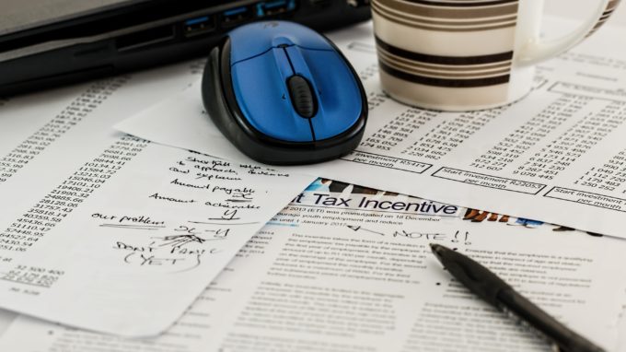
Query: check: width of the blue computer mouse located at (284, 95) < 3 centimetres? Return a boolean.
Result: false
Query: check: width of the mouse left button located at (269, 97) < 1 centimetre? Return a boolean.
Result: false
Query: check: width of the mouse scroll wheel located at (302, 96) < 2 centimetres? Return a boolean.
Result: true
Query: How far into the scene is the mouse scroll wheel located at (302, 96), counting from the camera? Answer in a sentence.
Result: The camera is 55.3 centimetres from the mouse scroll wheel located at (302, 96).
